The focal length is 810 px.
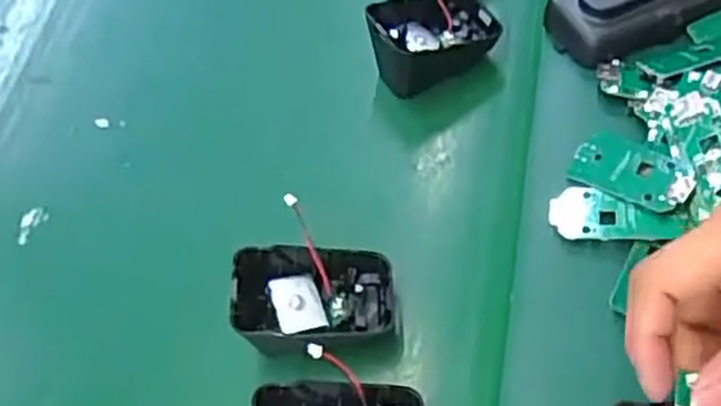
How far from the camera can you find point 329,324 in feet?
1.218

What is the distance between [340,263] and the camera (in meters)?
0.380

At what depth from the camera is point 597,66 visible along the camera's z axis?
43.3 cm

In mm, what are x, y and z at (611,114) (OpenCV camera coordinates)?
(136, -48, 422)

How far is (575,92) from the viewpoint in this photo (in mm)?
441

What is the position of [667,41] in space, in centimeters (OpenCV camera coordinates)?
(17.3, -9.1, 43.7)

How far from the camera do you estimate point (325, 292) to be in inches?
15.01

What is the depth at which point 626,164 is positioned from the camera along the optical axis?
38.6 centimetres

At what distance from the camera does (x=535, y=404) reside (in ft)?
1.158

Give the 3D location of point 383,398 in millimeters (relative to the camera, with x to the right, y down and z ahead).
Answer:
(11, 84, 346)

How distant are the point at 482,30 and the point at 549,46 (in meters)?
0.040

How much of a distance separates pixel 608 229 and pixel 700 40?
0.455ft

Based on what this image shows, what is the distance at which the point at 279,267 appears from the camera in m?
0.381

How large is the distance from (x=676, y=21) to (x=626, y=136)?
84 millimetres

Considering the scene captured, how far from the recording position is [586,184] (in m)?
0.389

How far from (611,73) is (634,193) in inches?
3.16
